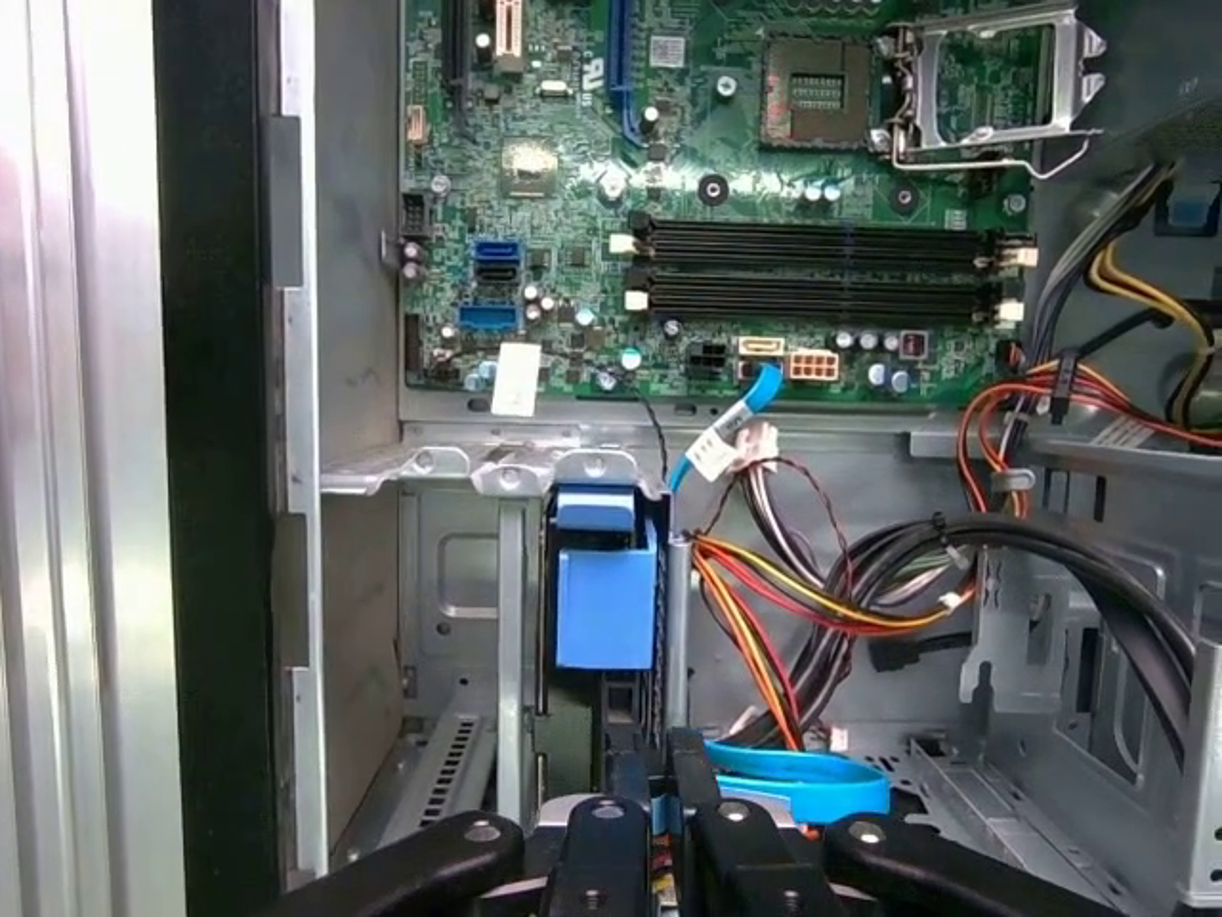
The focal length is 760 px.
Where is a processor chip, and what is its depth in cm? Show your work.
Position in the image: (816, 77)
Endpoints: (814, 148), (819, 41)
Apparent span = √((819 - 814)² + (148 - 41)²) = 107 px
True span ≈ 4.1 cm
Distance = focal length · true span / apparent span = 760 · 4.1 / 107 = 29.1 cm
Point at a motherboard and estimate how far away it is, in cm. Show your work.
Position in the image: (655, 191)
Endpoints: (403, 202), (1026, 202)
Apparent span = 1026 - 403 = 623 px
True span ≈ 24.0 cm
Distance = focal length · true span / apparent span = 760 · 24.0 / 623 = 29.3 cm
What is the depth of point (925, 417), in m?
0.312
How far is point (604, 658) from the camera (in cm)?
16.5
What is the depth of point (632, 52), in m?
0.285
